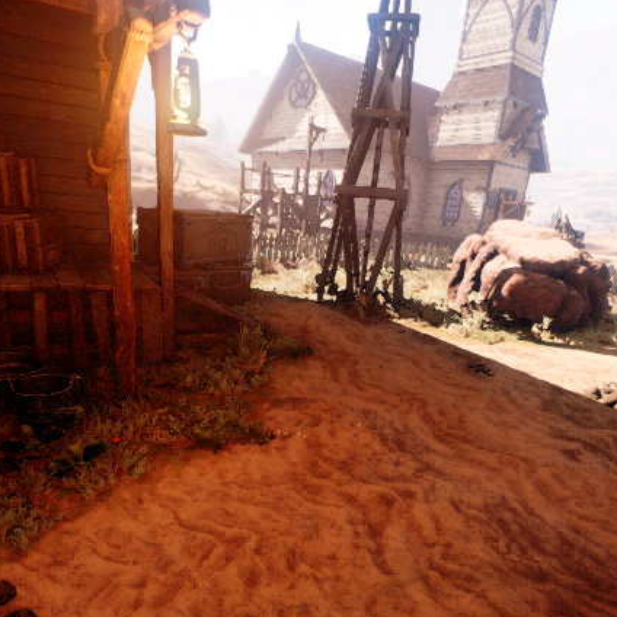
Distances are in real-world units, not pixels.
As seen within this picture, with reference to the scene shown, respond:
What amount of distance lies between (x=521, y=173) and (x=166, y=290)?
27.2m

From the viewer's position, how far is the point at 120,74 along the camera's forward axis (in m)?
3.26

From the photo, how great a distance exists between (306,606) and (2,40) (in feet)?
22.5

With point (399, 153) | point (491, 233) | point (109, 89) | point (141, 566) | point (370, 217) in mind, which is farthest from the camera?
point (491, 233)

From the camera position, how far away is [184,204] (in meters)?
33.6

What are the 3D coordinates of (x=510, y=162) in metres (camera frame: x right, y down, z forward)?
(11.05, -7.79, 26.88)

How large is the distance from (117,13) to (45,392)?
10.2ft

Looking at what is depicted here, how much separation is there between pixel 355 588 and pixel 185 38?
3.26 metres

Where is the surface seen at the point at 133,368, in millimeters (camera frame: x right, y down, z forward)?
(-1683, 602, 4418)

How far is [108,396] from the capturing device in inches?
185

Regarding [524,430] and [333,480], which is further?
[524,430]

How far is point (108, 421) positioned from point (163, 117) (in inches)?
125

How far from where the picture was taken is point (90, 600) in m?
2.24

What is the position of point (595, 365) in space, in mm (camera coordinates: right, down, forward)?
(4540, 948, 7314)

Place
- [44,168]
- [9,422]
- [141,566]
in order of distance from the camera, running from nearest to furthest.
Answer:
[141,566]
[9,422]
[44,168]

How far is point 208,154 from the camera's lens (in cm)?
6854

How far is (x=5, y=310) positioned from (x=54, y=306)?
20.8 inches

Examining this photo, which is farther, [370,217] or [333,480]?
[370,217]

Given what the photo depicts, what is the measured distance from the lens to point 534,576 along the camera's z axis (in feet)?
8.73

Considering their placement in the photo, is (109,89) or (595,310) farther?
(595,310)

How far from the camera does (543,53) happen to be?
1067 inches

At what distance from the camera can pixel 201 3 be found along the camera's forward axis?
2.75 m

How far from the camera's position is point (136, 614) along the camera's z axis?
214 centimetres
